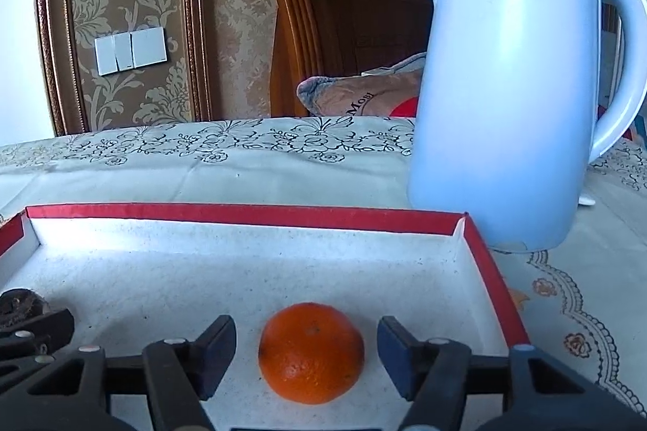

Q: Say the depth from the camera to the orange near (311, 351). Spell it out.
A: Fourteen centimetres.
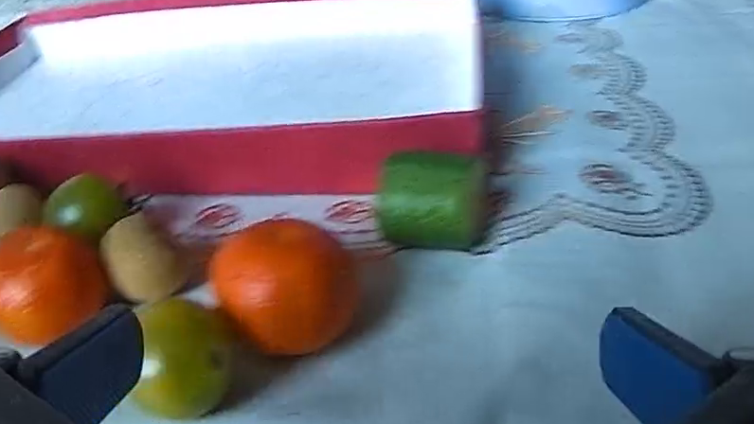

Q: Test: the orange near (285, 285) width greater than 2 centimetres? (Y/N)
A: Y.
